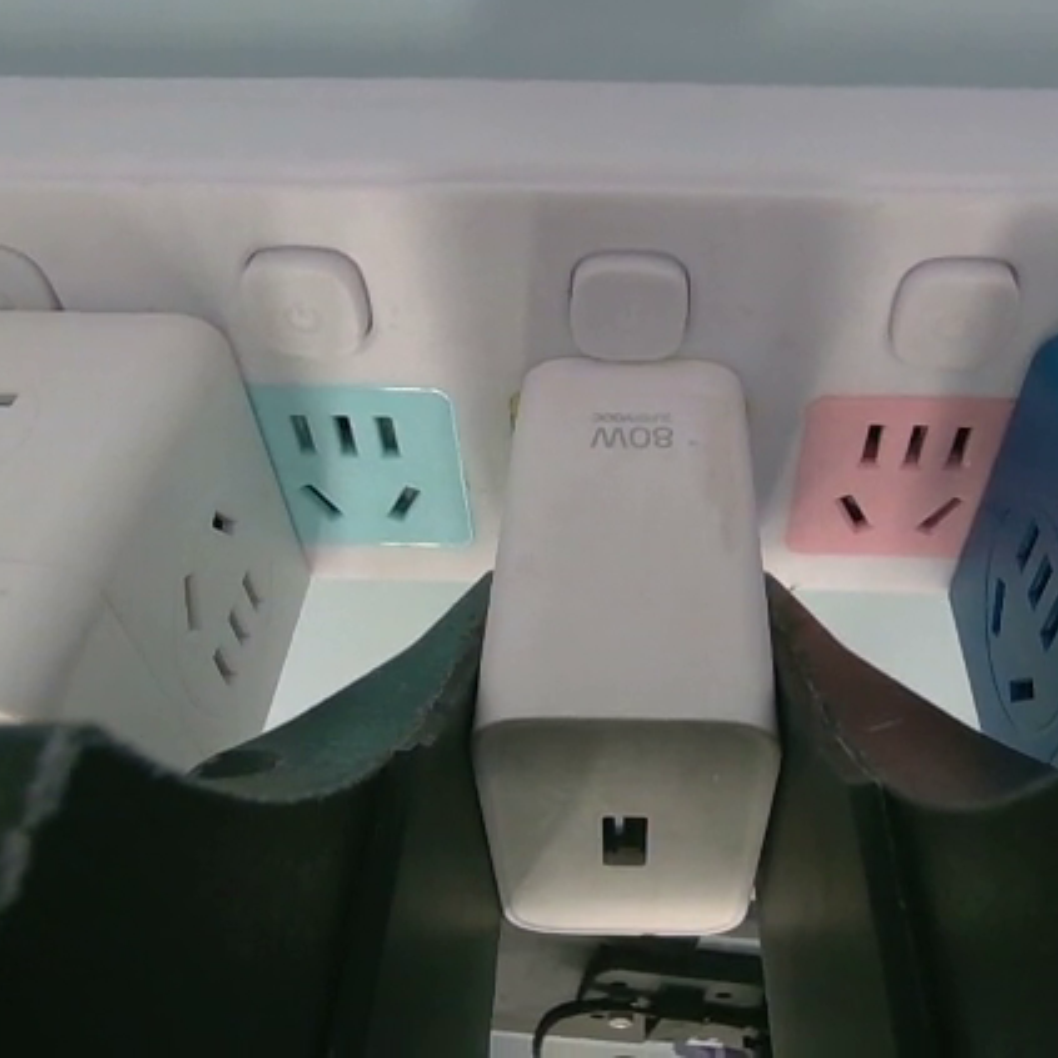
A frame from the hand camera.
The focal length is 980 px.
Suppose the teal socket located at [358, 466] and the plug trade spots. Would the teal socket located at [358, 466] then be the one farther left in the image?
no

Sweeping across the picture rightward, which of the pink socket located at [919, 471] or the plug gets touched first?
the plug

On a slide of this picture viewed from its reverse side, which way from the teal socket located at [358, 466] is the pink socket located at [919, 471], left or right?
left

